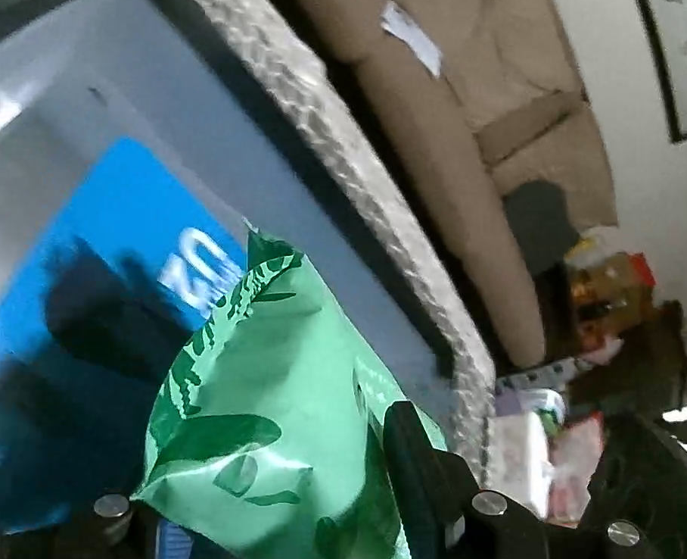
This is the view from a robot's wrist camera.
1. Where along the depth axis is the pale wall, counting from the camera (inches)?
61.7 inches.
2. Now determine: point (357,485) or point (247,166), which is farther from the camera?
Point (247,166).
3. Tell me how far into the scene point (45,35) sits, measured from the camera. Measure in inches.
4.5 inches.
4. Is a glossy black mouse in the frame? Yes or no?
No.
